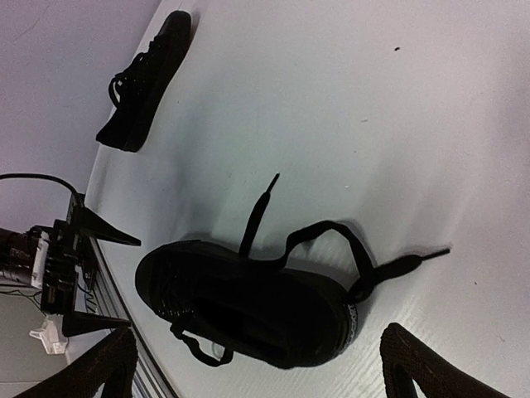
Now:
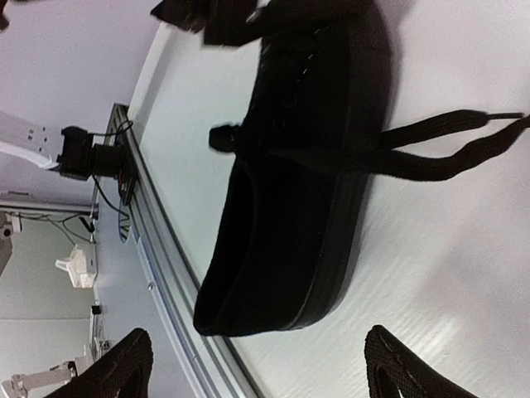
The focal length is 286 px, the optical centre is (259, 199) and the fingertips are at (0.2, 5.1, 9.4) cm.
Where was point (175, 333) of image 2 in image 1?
[137, 388]
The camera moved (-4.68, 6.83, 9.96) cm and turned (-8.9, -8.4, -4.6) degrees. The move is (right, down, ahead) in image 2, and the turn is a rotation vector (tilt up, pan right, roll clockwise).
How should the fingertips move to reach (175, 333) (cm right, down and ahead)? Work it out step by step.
Match in image 1: (137, 388)
Lens distortion: too large to triangulate
Depth ≈ 29.7 cm
Right of the camera ≈ -9.6 cm
Down from the camera ≈ 15.5 cm
From the fingertips = (right, down, depth) - fingertips = (-9.6, 15.5, 29.7) - (0.2, 5.1, 9.4) = (-9.8, 10.4, 20.3) cm
Would the fingertips close on that exact spot? no
